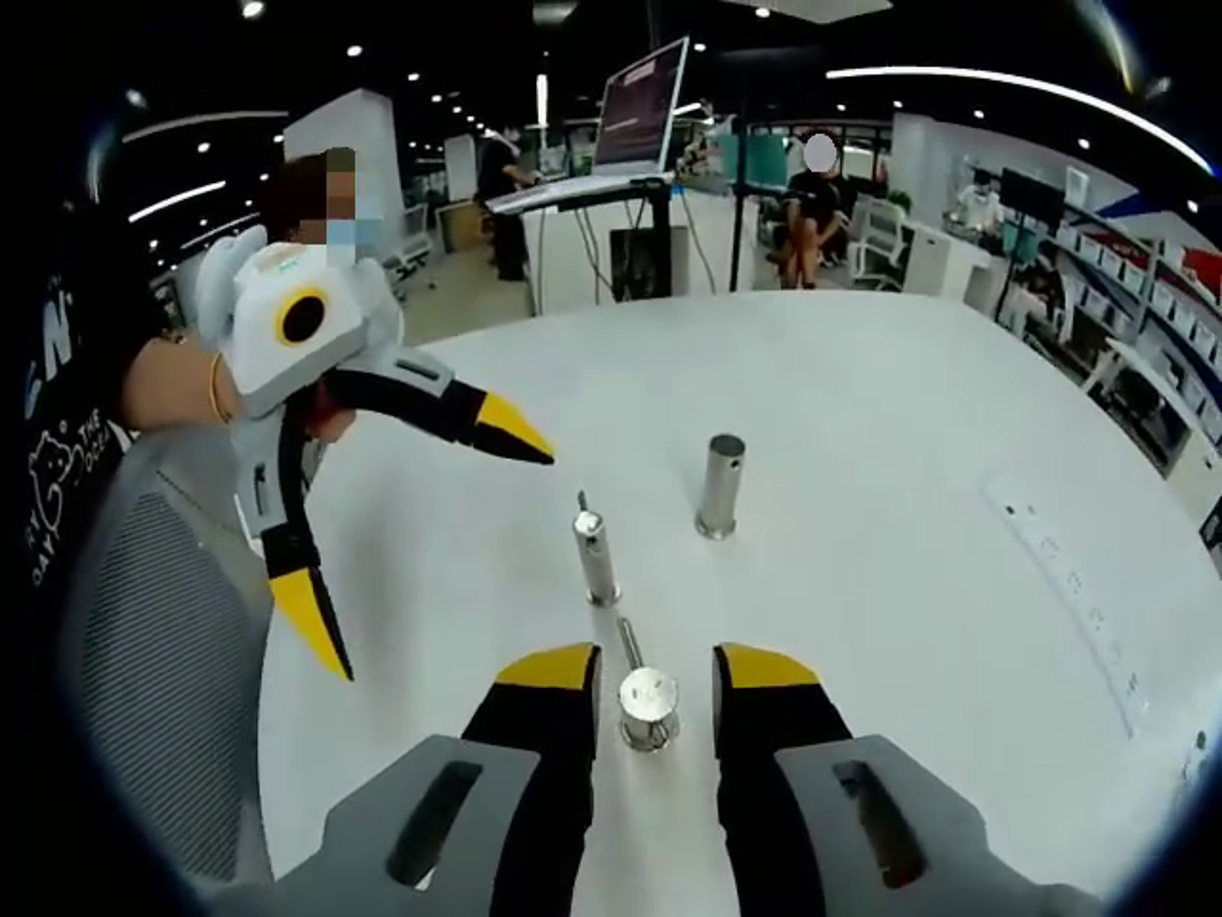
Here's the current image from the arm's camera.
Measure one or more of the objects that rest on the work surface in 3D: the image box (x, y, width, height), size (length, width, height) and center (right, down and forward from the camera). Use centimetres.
- silver metal cylinder: [573, 493, 48, 115]; [1.6, 1.5, 6.4]; [-0.5, 5.2, 19.3] cm
- silver metal cylinder: [695, 434, 50, 107]; [2.0, 1.8, 6.4]; [6.1, 2.0, 22.1] cm

